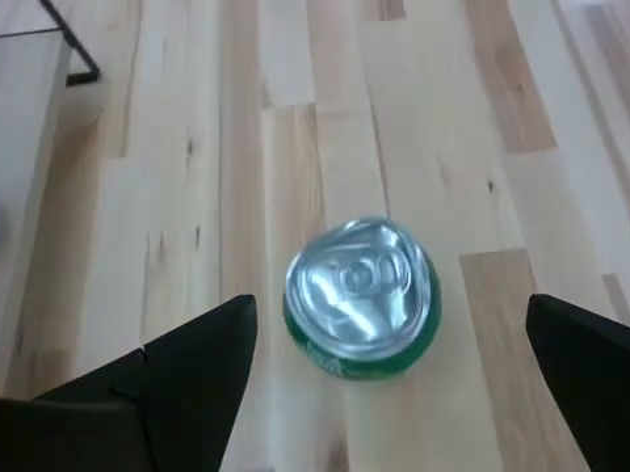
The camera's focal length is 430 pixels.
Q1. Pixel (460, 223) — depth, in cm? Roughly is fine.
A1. 31 centimeters

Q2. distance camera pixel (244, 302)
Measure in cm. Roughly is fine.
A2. 10 centimeters

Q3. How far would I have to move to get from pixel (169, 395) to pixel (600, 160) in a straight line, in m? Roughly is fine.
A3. 0.36 meters

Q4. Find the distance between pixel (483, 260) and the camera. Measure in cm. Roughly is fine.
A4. 30 centimeters

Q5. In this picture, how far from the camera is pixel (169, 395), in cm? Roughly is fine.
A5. 7 centimeters

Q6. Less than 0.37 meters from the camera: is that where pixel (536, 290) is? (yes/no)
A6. yes

